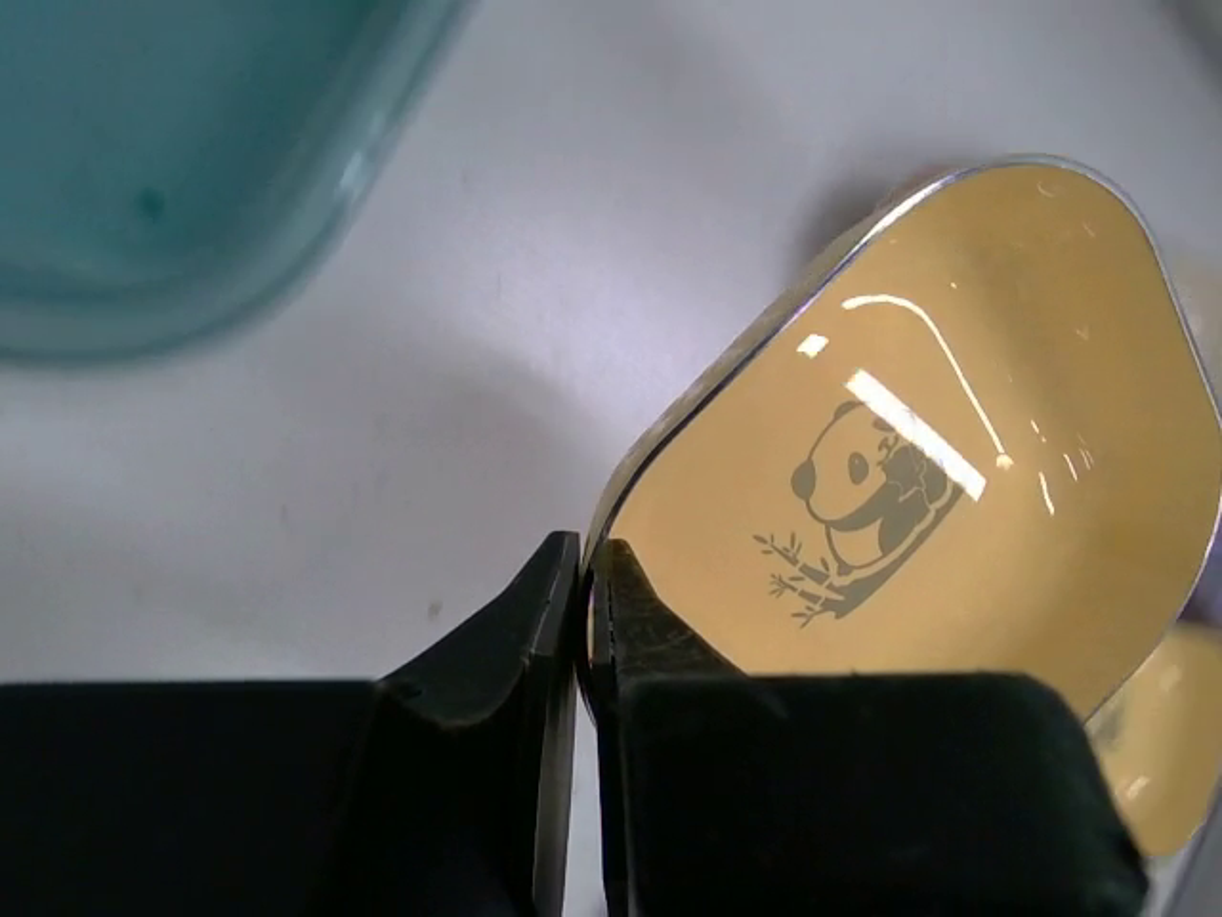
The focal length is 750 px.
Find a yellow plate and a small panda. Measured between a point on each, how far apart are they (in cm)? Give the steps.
Yellow plate: at (948, 467), depth ~ 17.1 cm
Small panda: at (875, 491), depth ~ 16.6 cm
Difference across the image ~ 1.9 cm
Depth difference = 17.1 - 16.6 = 0.5 cm
Distance = sqrt(difference across the image**2 + depth difference**2) = sqrt(1.9**2 + 0.5**2) = 2.0 cm
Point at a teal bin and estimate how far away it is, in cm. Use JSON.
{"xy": [193, 144], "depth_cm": 25.6}
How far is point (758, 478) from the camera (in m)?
0.156
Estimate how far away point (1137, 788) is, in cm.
45.2
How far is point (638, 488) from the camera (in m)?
0.148
